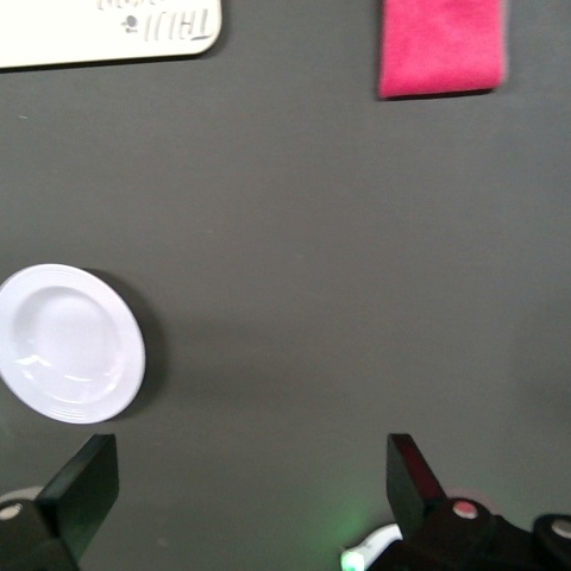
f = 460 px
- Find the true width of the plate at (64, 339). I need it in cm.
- Approx. 22.5 cm
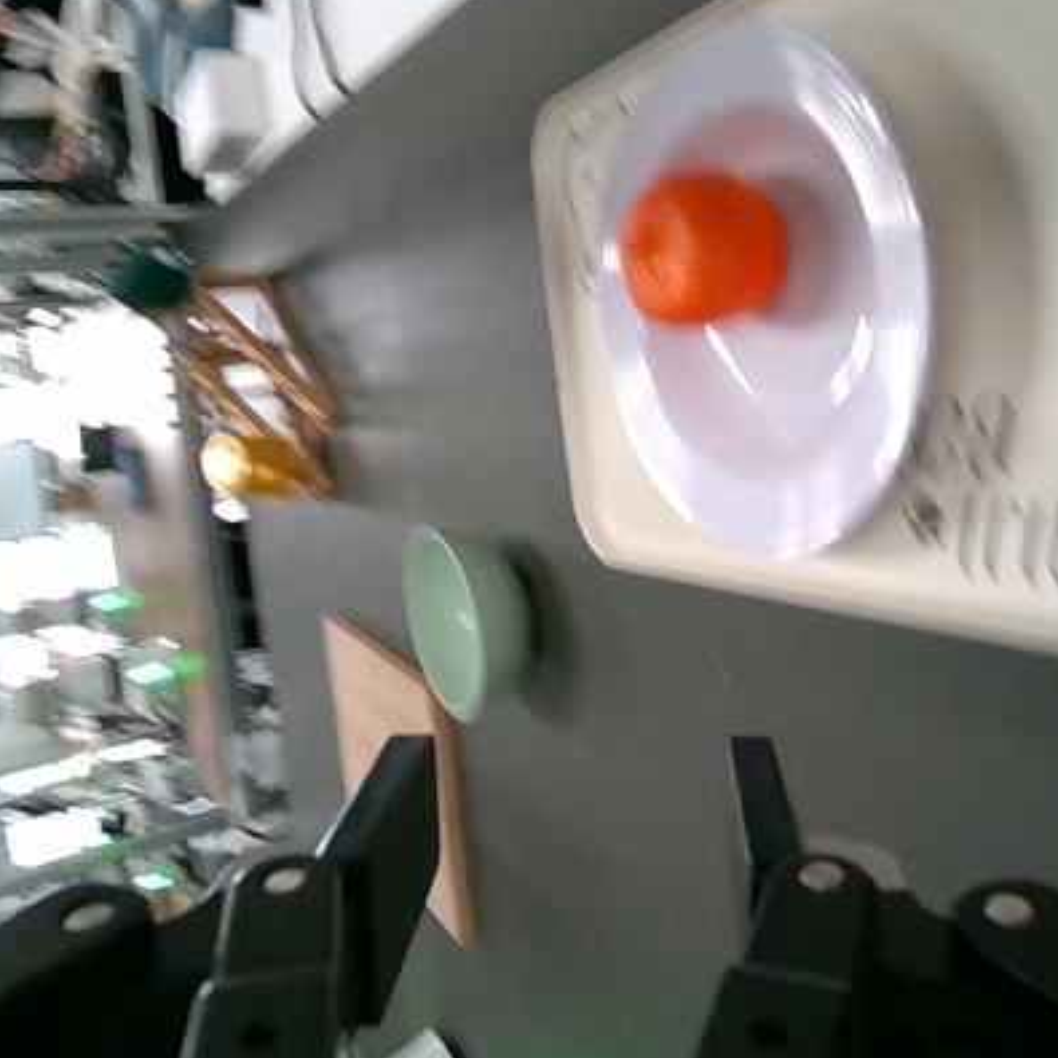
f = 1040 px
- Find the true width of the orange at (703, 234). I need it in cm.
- Approx. 7.1 cm
